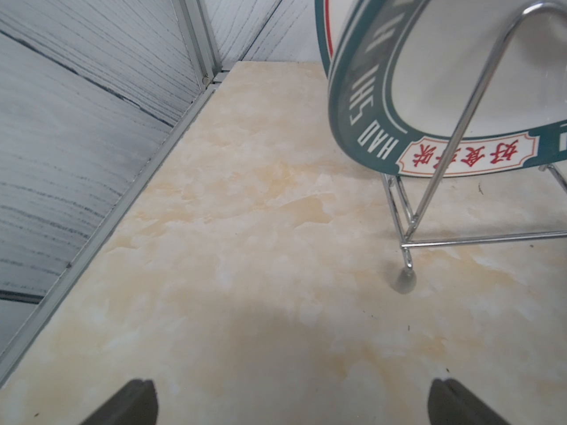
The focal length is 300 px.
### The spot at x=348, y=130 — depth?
0.119 m

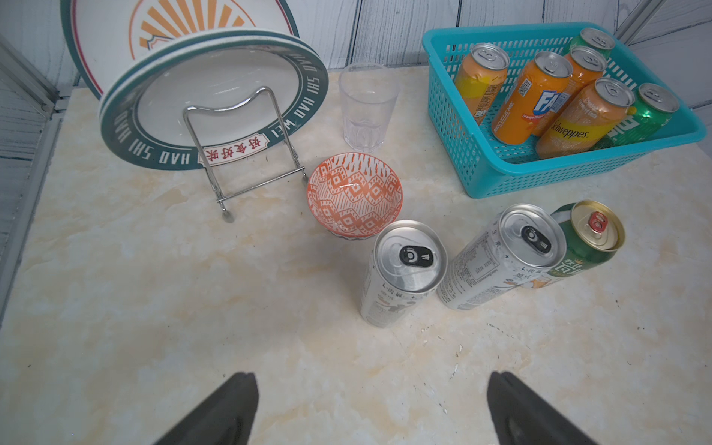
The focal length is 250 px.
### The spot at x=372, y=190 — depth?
0.348 m

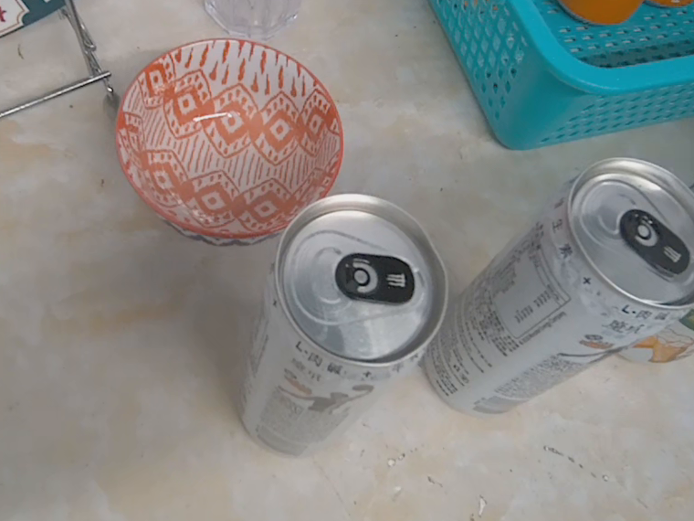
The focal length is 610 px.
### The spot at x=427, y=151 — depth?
0.395 m

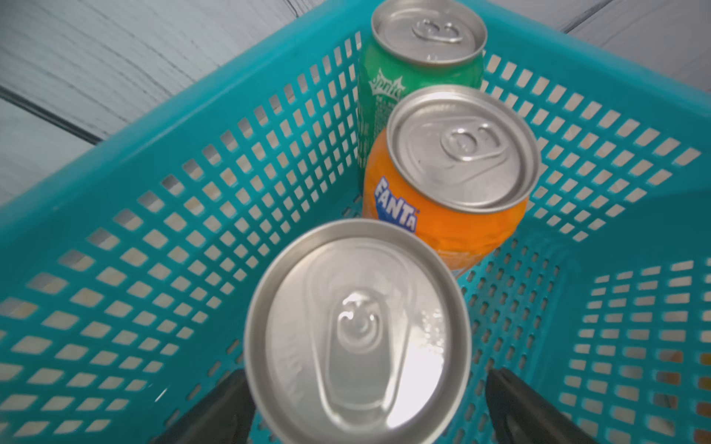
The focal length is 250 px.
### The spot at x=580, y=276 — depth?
0.180 m

